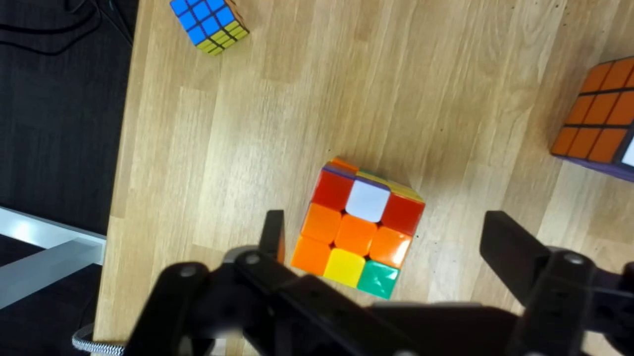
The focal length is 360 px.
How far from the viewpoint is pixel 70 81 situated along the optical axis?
1.035m

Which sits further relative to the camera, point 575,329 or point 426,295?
point 426,295

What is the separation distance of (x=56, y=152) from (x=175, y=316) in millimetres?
1238

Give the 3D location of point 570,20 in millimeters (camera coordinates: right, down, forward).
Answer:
(142, -90, 204)

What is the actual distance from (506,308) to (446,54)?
0.164 m

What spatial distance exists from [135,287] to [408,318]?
235 mm

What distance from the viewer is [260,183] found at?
24.0 centimetres

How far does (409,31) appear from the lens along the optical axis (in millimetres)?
215

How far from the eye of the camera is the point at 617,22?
20.1 cm

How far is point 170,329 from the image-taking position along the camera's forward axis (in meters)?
0.085

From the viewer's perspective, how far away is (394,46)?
218 mm

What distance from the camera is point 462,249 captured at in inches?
9.07

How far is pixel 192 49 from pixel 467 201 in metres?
0.199

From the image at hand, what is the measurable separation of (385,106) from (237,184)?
10.8cm

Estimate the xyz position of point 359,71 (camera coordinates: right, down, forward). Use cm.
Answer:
(2.6, -6.6, 22.2)

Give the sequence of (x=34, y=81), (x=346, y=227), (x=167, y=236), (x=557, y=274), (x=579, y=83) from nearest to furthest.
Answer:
(x=557, y=274), (x=346, y=227), (x=579, y=83), (x=167, y=236), (x=34, y=81)

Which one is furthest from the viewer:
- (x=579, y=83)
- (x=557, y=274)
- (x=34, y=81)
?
(x=34, y=81)

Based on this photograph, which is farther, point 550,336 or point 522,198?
point 522,198

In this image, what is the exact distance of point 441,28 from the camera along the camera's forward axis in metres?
0.213

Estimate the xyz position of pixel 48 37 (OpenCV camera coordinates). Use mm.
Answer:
(-753, -400, 1020)

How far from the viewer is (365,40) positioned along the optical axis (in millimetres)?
219

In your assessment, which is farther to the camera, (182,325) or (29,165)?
(29,165)

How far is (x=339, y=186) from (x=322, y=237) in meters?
0.026
